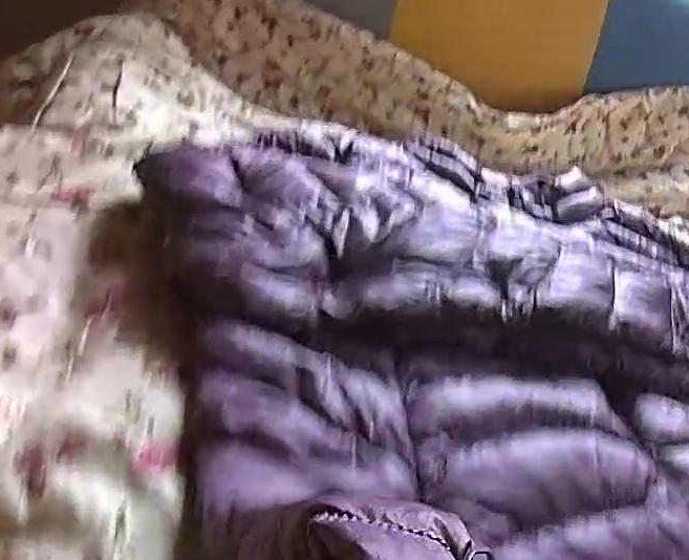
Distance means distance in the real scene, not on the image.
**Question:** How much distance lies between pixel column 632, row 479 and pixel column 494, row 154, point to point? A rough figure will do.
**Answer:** Straight line: 85 cm.

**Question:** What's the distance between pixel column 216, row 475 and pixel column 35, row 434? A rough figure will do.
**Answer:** 7 cm

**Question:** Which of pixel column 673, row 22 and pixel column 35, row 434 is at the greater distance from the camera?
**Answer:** Pixel column 673, row 22.

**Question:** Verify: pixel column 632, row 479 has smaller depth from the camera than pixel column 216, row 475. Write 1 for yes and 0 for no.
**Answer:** 0

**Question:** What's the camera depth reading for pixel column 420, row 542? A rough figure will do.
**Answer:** The camera is 10 cm from pixel column 420, row 542.

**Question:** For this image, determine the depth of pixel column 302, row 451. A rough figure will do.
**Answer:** I'd say 24 cm.

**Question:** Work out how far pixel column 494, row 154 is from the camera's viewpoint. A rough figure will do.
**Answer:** Roughly 105 cm from the viewpoint.

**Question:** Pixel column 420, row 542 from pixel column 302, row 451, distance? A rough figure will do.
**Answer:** I get 14 cm.

